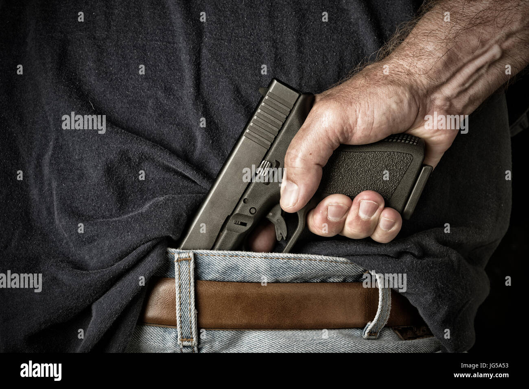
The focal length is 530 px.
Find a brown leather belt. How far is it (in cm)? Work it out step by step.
Location: (277, 305)
Endpoints: (144, 305), (417, 311)
Size in the image = √((417 - 144)² + (311 - 305)²) = 273 px
Actual size ≈ 19.5 cm
Distance = focal length × actual size / size in the image = 530 × 19.5 / 273 = 37.9 cm
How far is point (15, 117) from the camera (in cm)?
40.1
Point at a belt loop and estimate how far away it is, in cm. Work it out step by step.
Location: (185, 302)
Endpoints: (183, 253), (188, 351)
Size in the image = √((188 - 183)² + (351 - 253)²) = 98 px
Actual size ≈ 6.8 cm
Distance = focal length × actual size / size in the image = 530 × 6.8 / 98 = 36.8 cm
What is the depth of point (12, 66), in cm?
40.5
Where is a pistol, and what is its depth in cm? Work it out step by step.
Location: (266, 167)
Endpoints: (206, 195), (422, 148)
Size in the image = √((422 - 206)² + (195 - 148)²) = 221 px
Actual size ≈ 15.9 cm
Distance = focal length × actual size / size in the image = 530 × 15.9 / 221 = 38.1 cm
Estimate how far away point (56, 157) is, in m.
0.394
